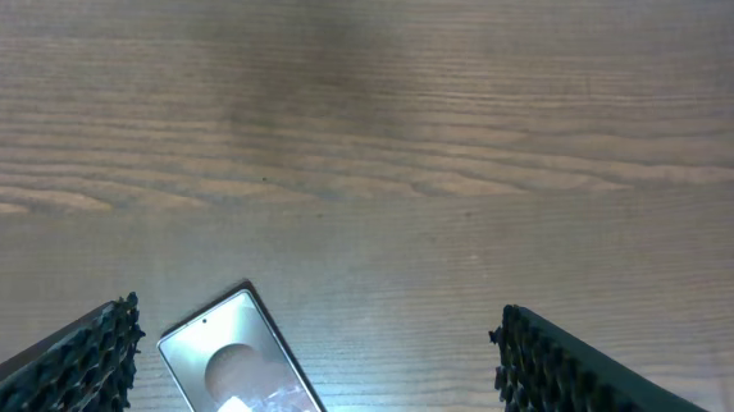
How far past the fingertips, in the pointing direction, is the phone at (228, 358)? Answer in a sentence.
Looking down the gripper's axis, the fingertips are behind the phone at (228, 358) by 15.2 cm.
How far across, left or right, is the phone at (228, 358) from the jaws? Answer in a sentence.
Taken left-right from the claw, the phone at (228, 358) is located 7.4 cm to the left.
